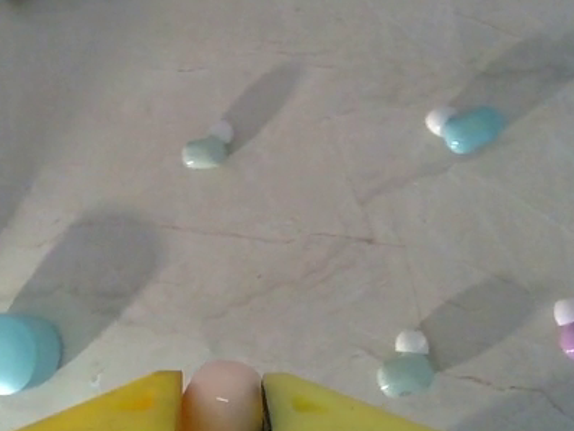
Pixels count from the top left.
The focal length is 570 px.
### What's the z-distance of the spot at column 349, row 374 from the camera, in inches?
10 inches

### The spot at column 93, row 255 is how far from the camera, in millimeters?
296 millimeters

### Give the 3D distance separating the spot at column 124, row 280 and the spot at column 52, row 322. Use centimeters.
5 centimeters

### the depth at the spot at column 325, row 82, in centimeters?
26 centimeters

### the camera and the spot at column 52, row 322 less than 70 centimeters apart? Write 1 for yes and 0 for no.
1

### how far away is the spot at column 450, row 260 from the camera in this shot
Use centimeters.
24 centimeters

